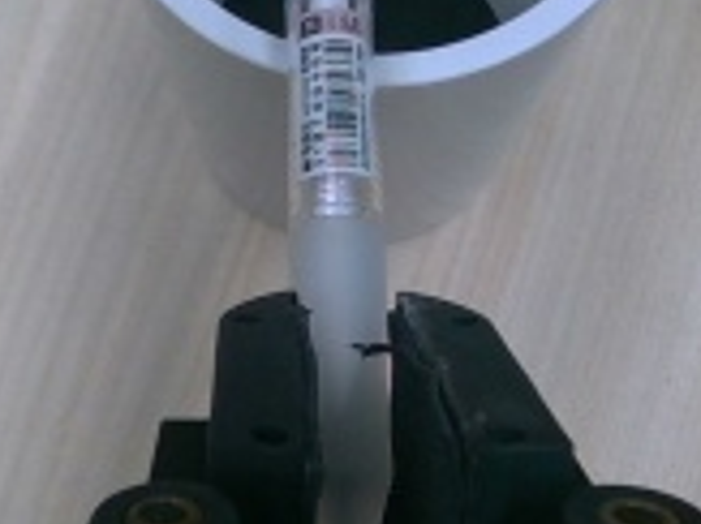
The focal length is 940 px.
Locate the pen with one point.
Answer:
(333, 92)

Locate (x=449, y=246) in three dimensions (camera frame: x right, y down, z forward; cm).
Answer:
(2.3, -0.3, 22.8)

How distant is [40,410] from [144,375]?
2.6 centimetres

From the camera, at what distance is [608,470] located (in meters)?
0.216

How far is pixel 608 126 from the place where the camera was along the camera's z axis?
0.772 ft

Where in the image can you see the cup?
[440,156]

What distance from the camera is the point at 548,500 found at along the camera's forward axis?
7.8 centimetres

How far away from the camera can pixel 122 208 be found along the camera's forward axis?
8.97 inches

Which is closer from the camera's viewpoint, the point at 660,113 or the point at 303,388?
the point at 303,388

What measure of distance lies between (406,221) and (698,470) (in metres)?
0.088

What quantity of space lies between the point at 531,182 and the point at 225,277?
0.077 meters

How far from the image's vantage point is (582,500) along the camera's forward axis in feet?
0.249

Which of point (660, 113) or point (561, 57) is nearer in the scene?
point (561, 57)

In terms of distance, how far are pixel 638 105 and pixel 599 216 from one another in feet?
0.099

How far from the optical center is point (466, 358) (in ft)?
0.301

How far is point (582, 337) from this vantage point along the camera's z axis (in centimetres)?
22.3

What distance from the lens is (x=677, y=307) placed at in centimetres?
22.5

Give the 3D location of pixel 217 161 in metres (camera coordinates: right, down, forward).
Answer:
(-0.030, -0.022, 0.207)

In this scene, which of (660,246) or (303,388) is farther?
(660,246)
